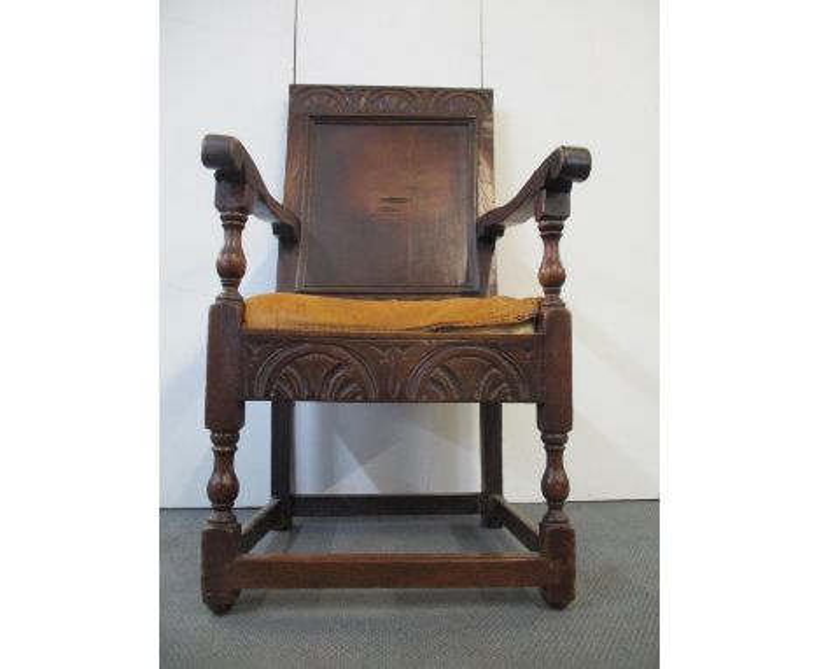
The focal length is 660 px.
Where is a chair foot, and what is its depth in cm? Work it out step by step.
Pixel: (559, 564)
Edge pixels: (557, 526), (560, 608)
Apparent span = √((560 − 557)² + (608 − 526)²) = 82 px
Physical span ≈ 12.8 cm
Depth = focal length × physical span ÷ apparent span = 660 × 12.8 ÷ 82 = 103.0 cm
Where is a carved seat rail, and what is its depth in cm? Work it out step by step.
Pixel: (396, 366)
Edge pixels: (242, 366), (546, 370)
Apparent span = √((546 − 242)² + (370 − 366)²) = 304 px
Physical span ≈ 46.9 cm
Depth = focal length × physical span ÷ apparent span = 660 × 46.9 ÷ 304 = 101.8 cm
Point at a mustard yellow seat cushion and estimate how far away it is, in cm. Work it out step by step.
Pixel: (389, 314)
Edge pixels: (245, 310), (536, 314)
Apparent span = √((536 − 245)² + (314 − 310)²) = 291 px
Physical span ≈ 45.6 cm
Depth = focal length × physical span ÷ apparent span = 660 × 45.6 ÷ 291 = 103.4 cm
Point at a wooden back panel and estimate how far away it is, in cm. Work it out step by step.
Pixel: (389, 191)
Edge pixels: (382, 295), (396, 88)
Apparent span = √((396 − 382)² + (295 − 88)²) = 207 px
Physical span ≈ 46.4 cm
Depth = focal length × physical span ÷ apparent span = 660 × 46.4 ÷ 207 = 147.9 cm
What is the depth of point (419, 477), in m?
1.612
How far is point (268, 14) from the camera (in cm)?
164.7
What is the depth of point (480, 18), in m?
1.671
